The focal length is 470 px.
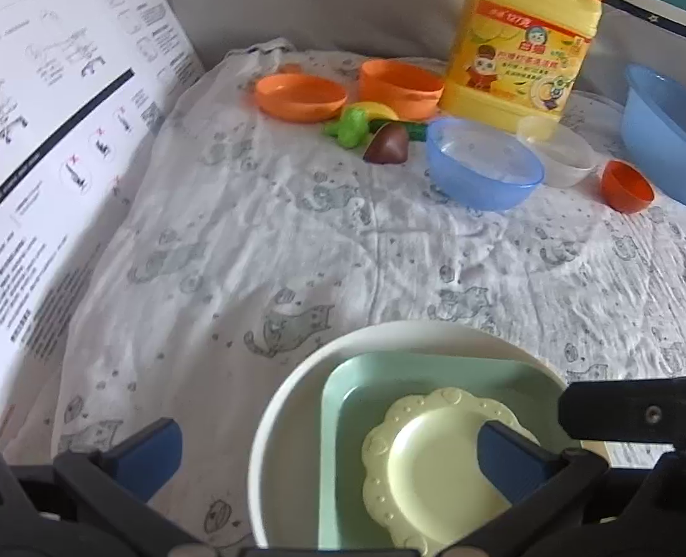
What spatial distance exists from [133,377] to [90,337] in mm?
42

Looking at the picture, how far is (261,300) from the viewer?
27.8 centimetres

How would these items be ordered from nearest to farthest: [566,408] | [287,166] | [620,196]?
[566,408] → [287,166] → [620,196]

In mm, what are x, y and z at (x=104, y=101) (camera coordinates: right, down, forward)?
(-220, -169, 371)

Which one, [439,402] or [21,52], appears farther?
[21,52]

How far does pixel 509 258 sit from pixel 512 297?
4.0 centimetres

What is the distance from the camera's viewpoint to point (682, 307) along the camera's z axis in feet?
1.164

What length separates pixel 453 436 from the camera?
223mm

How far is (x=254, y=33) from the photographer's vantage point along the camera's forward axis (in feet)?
1.948

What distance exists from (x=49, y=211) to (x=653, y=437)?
36.7cm

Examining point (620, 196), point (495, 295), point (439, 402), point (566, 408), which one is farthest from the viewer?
point (620, 196)

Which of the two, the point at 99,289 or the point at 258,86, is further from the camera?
the point at 258,86

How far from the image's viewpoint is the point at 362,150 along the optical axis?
16.25 inches

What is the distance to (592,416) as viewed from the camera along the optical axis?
5.05 inches

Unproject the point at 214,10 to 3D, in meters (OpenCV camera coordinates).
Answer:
(-0.180, -0.390, 0.571)

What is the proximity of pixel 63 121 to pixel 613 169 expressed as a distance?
55.3 cm

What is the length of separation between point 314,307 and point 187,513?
14.1 cm

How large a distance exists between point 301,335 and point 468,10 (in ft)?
1.317

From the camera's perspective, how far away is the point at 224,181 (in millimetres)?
358

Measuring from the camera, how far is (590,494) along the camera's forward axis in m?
0.076

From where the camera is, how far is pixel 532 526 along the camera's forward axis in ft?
0.214

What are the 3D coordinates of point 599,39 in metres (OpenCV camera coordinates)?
(0.395, -0.374, 0.566)

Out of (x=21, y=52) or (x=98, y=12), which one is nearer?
(x=21, y=52)
